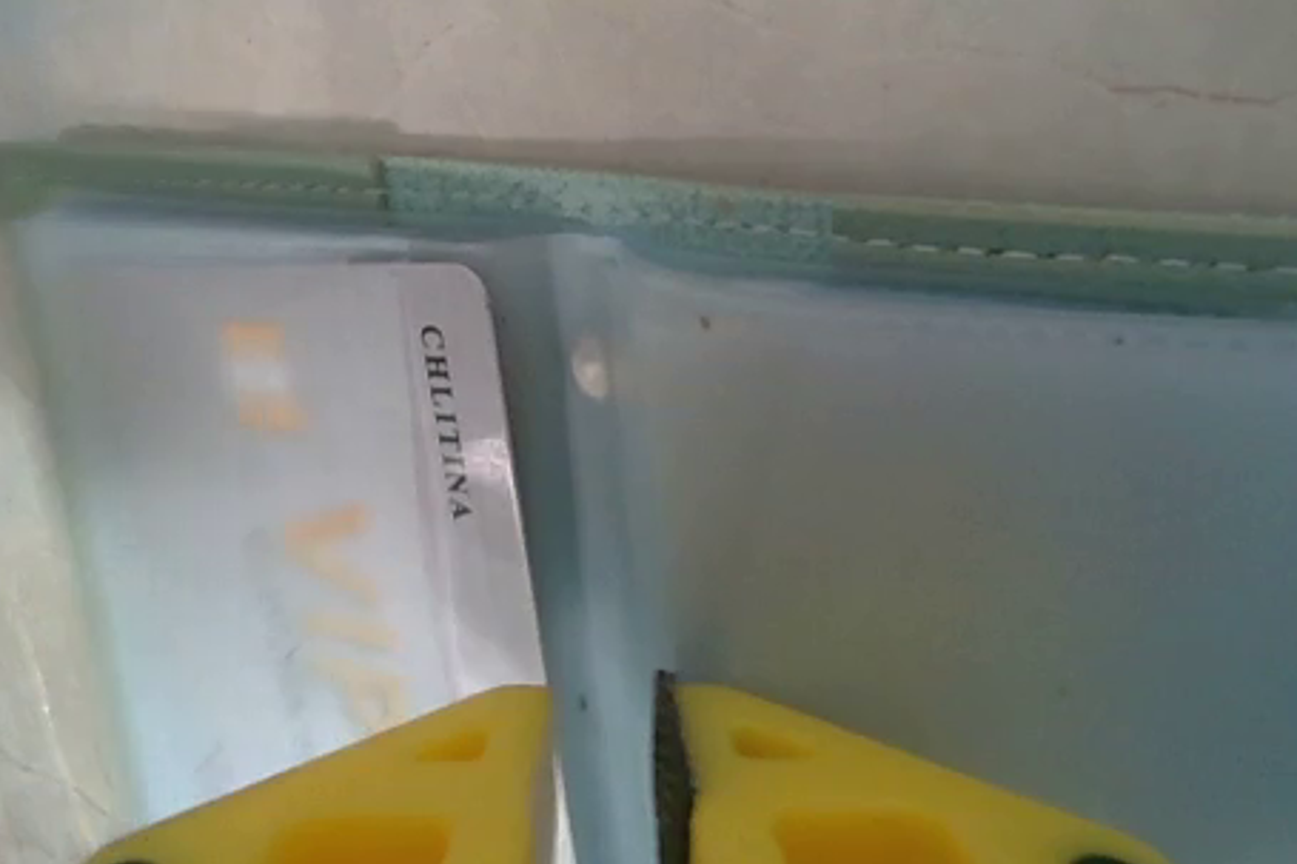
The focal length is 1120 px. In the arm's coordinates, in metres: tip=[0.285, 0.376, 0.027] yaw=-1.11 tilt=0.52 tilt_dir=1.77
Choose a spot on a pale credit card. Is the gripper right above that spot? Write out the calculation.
Pale credit card: at (283, 437)
Spot straight below the gripper: (668, 669)
Error right in the picture ~ -0.046 m
Error up in the picture ~ 0.013 m
Picture right, in the arm's axes = (cos(yaw), sin(yaw)) = (cos(-1.11), sin(-1.11)) = (0.445, -0.896)
Picture up, in the arm's axes = (-sin(yaw), cos(yaw)) = (0.896, 0.445)
Move = error right * picture right + error up * picture up = -0.046 * (0.445, -0.896) + 0.013 * (0.896, 0.445) = (-0.009, 0.047) m
New position = tip + move = (0.285, 0.376) + (-0.009, 0.047) = (0.276, 0.423) m
Distance to move = sqrt((-0.009)**2 + 0.047**2) = 0.048 m
Lined up (within 0.02 m)? 0.048 >= 0.02, so no
